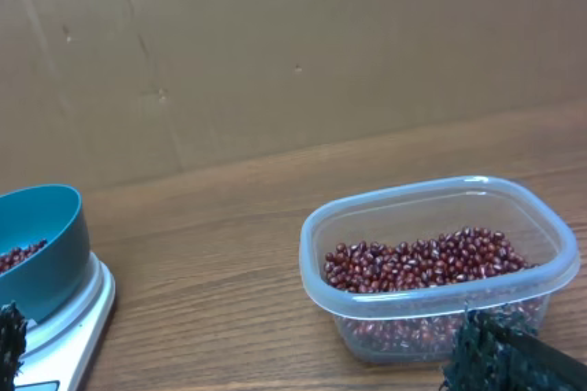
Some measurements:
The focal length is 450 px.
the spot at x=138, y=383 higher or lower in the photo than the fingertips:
lower
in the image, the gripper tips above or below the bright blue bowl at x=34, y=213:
below
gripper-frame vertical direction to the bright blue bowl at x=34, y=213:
down
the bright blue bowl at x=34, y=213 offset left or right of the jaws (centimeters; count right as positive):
-21
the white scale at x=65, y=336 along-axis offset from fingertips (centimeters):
19
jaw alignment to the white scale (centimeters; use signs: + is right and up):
-14, -20
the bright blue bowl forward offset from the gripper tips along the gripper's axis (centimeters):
31
